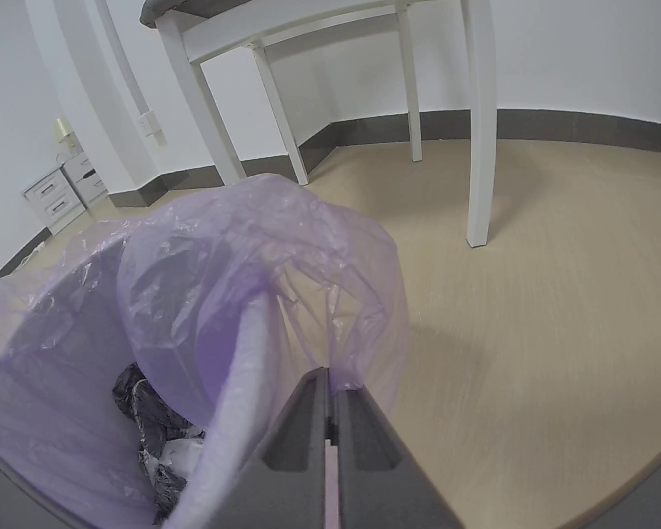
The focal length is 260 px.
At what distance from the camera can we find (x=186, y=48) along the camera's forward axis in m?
0.201

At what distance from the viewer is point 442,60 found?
21.99 inches

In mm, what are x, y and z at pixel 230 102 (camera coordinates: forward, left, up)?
(621, 287, 458)

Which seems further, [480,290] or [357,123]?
[357,123]

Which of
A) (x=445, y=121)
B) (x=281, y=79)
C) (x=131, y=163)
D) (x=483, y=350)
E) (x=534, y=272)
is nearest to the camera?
(x=483, y=350)

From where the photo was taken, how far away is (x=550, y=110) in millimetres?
513

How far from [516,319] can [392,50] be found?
2.489 feet

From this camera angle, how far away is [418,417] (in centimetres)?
24.2

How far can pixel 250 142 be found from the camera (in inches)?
27.36

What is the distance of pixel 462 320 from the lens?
305 millimetres

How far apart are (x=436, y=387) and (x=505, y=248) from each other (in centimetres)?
25.1

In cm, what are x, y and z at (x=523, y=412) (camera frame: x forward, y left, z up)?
(20.7, -19.6, -15.6)

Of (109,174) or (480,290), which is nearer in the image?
(480,290)

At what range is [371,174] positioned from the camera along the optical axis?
25.96 inches

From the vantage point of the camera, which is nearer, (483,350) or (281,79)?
(483,350)

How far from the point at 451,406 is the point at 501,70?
0.805 meters

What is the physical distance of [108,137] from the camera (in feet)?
2.616

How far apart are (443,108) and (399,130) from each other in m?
0.159

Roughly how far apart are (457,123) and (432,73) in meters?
0.168

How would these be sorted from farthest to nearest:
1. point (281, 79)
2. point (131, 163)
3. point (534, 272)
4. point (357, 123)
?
point (131, 163) → point (357, 123) → point (281, 79) → point (534, 272)

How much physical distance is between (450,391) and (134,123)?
1368mm

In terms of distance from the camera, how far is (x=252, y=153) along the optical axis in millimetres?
722

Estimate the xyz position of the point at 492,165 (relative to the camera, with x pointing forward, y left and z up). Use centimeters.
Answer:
(29.1, -21.6, 12.6)
